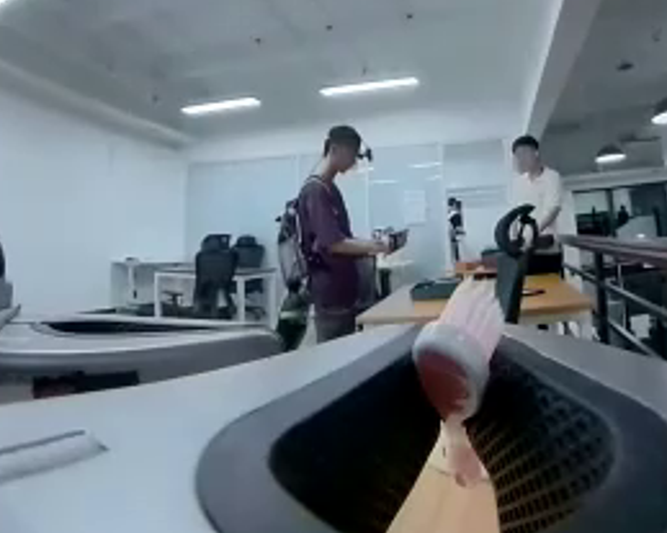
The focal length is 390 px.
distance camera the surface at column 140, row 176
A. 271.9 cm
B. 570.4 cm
B
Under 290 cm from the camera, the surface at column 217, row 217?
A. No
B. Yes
A
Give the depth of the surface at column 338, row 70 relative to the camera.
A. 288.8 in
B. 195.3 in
B
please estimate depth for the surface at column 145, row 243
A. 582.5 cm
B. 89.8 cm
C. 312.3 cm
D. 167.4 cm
A
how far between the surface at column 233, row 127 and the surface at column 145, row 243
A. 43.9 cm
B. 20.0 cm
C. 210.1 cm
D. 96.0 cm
C
